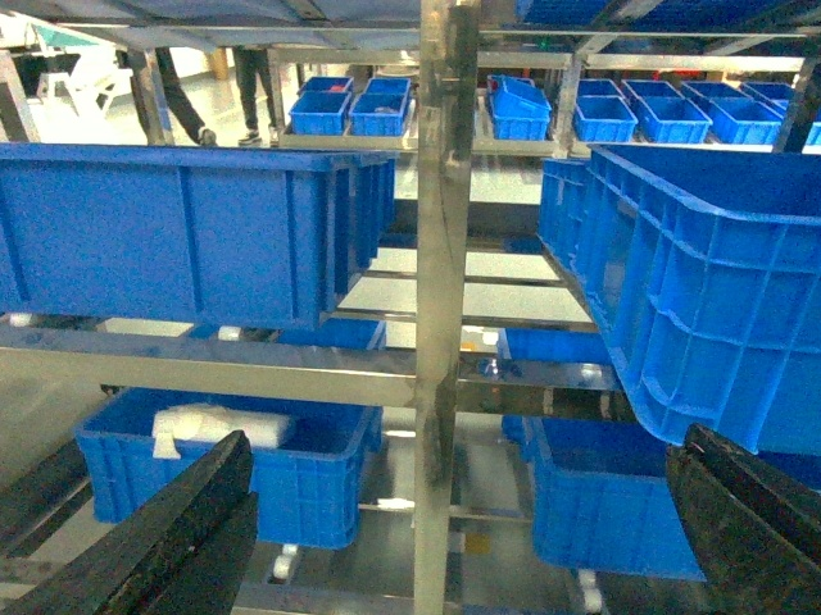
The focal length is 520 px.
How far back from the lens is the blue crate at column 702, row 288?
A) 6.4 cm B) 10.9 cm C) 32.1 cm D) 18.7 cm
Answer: C) 32.1 cm
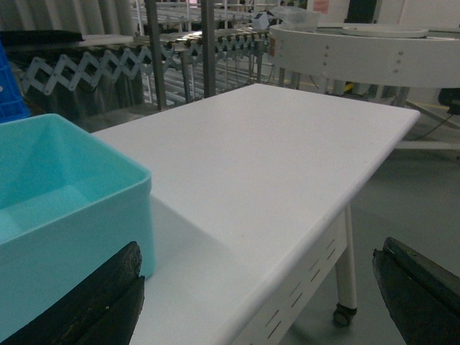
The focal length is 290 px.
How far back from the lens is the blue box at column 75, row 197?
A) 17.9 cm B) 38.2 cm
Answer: B) 38.2 cm
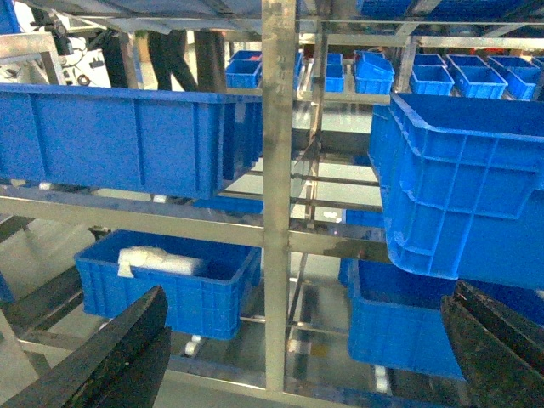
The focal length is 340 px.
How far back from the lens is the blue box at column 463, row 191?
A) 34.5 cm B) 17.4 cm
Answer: A) 34.5 cm
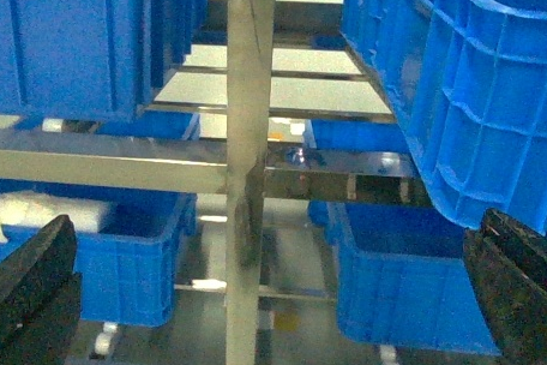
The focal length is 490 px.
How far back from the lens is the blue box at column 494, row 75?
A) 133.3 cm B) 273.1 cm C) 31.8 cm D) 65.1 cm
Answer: C) 31.8 cm
